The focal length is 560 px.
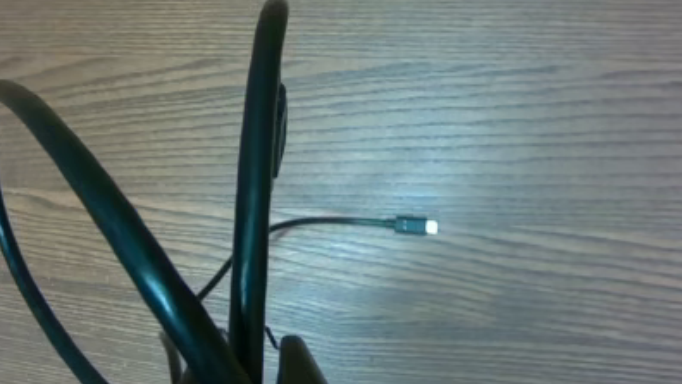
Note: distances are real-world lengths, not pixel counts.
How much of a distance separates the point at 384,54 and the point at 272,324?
226 mm

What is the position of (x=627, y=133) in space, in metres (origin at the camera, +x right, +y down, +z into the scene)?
(0.202, -0.043, 0.421)

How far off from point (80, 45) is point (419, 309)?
0.359m

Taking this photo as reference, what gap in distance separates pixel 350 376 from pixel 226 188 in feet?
0.557

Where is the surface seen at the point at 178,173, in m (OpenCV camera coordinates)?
(-0.134, -0.015, 0.445)

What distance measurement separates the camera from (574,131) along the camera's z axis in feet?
1.392

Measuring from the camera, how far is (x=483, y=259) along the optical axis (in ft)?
1.386

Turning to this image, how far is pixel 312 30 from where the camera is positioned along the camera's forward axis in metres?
0.446

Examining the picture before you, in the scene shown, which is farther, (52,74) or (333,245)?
(52,74)

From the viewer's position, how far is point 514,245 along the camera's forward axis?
1.382 ft

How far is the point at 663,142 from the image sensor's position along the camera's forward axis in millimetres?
419

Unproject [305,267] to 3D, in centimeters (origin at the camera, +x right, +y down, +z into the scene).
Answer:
(-2.8, 5.7, 43.1)

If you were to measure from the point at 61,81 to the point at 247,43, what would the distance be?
171 mm

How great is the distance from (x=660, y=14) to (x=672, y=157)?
105 millimetres

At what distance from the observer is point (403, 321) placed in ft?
1.388

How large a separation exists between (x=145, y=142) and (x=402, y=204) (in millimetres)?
215

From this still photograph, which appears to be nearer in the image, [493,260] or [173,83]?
[493,260]

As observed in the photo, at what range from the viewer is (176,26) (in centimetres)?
45.6

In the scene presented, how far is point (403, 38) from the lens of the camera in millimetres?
440

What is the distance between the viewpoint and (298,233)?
43.4 centimetres
